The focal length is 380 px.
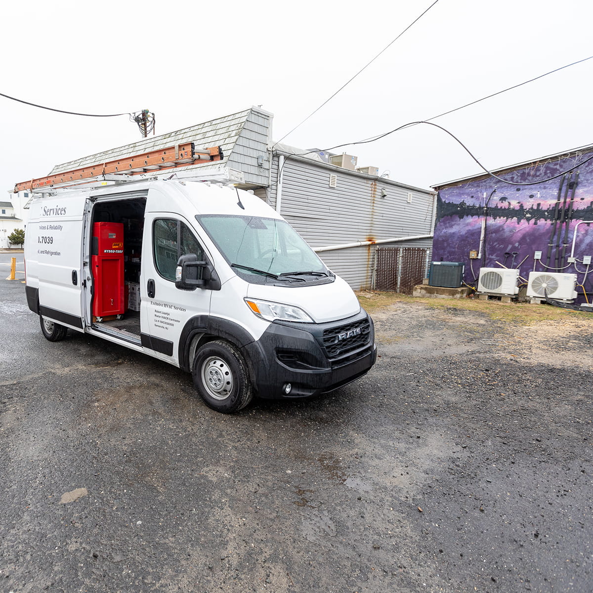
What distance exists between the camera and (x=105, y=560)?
214 cm

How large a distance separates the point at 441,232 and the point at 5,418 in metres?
13.5

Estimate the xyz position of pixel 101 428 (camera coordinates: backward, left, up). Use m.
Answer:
(-3.56, 1.80, -1.22)

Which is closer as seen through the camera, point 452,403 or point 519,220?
point 452,403

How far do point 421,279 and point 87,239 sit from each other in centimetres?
1316

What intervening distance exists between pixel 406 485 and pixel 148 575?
1.84 meters

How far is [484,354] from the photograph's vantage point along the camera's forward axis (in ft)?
20.7

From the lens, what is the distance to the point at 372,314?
962 cm

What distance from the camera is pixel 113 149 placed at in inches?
557

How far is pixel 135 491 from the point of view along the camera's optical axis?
2715 mm

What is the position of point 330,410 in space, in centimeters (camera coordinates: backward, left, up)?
(-408, -36, -121)

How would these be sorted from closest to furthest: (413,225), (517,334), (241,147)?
(517,334), (241,147), (413,225)

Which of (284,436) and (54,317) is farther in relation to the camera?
(54,317)

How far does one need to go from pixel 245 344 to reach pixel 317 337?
0.67 meters

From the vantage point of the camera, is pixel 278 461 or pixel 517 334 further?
pixel 517 334

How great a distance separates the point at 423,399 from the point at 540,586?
2.45m

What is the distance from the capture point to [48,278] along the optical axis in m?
5.93

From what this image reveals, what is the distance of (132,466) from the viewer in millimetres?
3008

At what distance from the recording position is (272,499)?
270 centimetres

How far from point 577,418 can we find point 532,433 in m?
0.73

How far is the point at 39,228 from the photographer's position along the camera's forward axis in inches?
241

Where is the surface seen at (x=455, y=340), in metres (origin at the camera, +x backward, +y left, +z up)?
(-7.22, -2.98, -0.83)

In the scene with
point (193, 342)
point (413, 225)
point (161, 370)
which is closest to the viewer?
point (193, 342)
